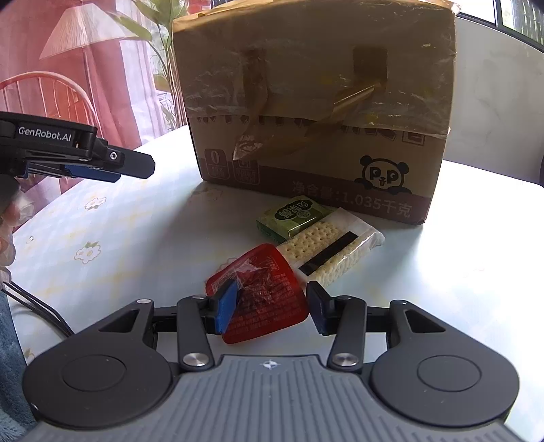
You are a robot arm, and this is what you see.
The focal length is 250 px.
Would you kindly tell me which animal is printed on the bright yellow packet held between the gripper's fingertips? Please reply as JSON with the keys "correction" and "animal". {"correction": "The packet at the gripper's fingertips is dark red, not bright yellow, and no animal can be made out on it.", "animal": null}
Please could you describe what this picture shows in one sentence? A black two-fingered gripper is at a dark red packet on a pale tablecloth, with a green packet, a pale packet and a large taped box behind it, and another black device reaching in from the left.
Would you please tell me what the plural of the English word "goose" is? The plural of "goose" is "geese".
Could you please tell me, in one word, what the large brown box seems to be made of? Cardboard
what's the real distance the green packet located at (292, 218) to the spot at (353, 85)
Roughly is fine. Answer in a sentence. The distance is about 0.13 metres.
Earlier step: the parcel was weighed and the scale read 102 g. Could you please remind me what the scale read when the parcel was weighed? The scale read 102 g.
